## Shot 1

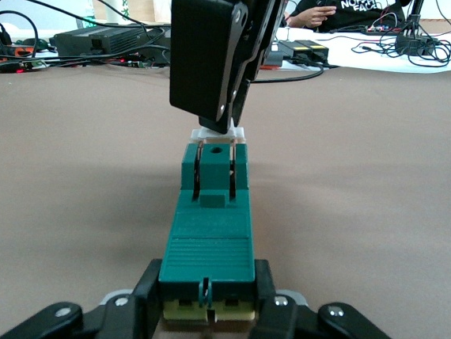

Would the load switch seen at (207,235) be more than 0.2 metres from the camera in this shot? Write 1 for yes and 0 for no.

0

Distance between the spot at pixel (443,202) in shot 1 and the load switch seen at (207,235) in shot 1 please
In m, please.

0.188 metres

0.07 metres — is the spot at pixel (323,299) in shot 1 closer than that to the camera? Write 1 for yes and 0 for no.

0

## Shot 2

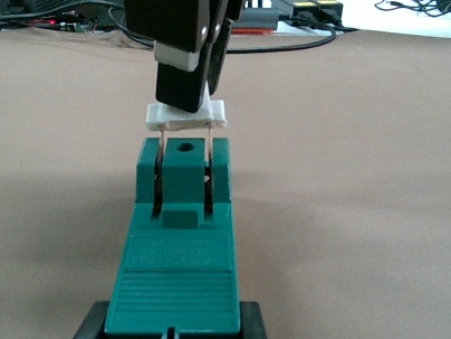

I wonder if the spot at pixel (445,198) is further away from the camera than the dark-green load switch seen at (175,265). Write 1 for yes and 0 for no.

1

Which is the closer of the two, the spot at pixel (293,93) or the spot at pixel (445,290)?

The spot at pixel (445,290)

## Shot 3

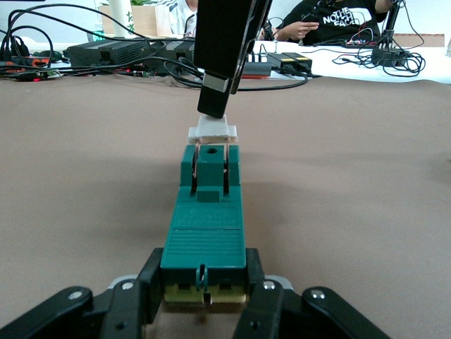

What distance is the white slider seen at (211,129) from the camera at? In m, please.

0.214 metres

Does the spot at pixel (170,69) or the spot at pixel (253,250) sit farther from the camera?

The spot at pixel (170,69)

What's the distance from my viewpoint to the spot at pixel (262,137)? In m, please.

0.334 metres

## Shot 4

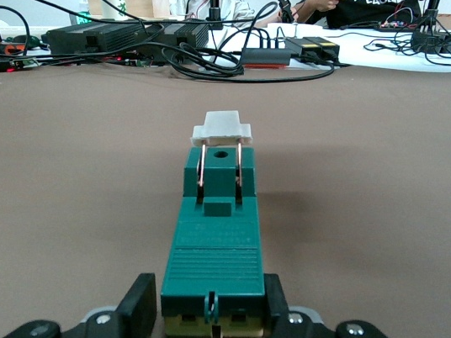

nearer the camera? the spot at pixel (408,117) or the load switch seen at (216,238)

The load switch seen at (216,238)

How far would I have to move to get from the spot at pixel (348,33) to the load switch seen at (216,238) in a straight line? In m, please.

1.051 metres

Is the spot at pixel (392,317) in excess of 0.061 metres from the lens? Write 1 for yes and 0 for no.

1

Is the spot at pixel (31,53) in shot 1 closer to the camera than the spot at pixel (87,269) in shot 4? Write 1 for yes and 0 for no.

0

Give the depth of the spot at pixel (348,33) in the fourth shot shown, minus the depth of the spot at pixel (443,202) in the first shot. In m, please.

0.794 metres

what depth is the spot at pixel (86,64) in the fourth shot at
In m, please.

0.632 metres

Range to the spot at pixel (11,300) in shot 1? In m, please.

0.160 metres

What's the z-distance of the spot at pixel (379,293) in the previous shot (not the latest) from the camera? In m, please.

0.153 metres

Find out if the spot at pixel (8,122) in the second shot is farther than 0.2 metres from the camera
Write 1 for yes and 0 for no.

1

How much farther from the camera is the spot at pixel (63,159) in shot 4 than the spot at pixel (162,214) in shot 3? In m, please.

0.085 metres

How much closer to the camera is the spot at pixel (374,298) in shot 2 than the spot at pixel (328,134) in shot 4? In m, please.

0.156 metres

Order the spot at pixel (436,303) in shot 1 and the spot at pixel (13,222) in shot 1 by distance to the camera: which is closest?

The spot at pixel (436,303) in shot 1

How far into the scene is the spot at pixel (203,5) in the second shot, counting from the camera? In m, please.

0.154 metres

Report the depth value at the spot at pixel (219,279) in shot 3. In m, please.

0.136 metres

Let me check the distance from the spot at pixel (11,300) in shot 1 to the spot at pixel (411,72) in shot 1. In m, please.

0.675 metres

